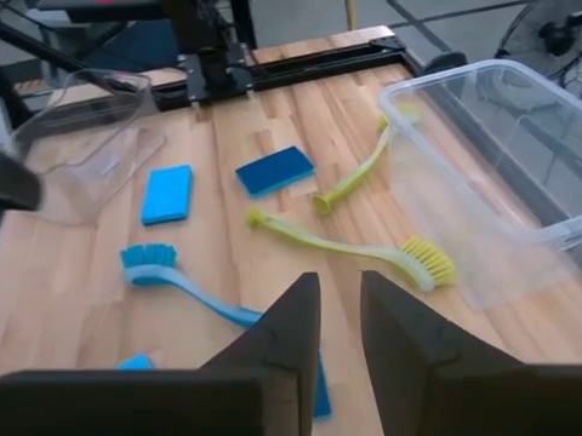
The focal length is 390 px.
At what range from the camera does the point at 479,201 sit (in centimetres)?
32.3

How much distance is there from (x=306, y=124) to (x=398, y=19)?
2711 millimetres

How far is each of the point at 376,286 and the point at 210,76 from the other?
0.728 meters

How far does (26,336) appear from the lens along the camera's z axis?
46.1 cm

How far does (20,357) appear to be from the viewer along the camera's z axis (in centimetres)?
44.3

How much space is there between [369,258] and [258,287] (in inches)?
5.41

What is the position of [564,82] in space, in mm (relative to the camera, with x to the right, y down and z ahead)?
(1489, -736, 2068)

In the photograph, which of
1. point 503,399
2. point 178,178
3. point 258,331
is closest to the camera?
point 503,399

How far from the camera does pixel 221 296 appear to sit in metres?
0.465

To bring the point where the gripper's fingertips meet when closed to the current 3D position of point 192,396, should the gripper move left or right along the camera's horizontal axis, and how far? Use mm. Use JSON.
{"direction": "left", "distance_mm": 23}

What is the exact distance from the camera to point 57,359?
436mm

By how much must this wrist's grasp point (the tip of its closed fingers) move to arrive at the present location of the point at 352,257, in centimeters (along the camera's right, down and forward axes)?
(6.1, 2.9, 37.2)

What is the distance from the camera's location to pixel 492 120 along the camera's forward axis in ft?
1.717

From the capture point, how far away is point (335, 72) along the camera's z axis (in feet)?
2.554

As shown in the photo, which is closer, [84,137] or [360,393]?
[360,393]

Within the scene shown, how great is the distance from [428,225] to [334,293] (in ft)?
0.464

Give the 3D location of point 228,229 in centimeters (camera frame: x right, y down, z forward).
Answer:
(-8.4, 1.6, 53.5)

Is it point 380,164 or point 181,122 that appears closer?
point 380,164

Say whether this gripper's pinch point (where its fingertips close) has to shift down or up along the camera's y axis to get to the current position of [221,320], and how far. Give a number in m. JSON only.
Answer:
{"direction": "down", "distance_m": 0.096}

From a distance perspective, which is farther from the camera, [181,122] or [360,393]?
[181,122]

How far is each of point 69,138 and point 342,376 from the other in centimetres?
64.8

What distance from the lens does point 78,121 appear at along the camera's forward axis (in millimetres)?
738

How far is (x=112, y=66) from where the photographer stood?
1578mm

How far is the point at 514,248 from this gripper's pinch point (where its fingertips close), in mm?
277

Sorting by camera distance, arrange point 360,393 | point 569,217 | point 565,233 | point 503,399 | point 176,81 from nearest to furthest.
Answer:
point 503,399, point 565,233, point 360,393, point 569,217, point 176,81

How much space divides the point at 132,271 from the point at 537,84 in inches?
20.24

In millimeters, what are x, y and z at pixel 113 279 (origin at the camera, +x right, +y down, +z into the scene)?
(-223, 77, 501)
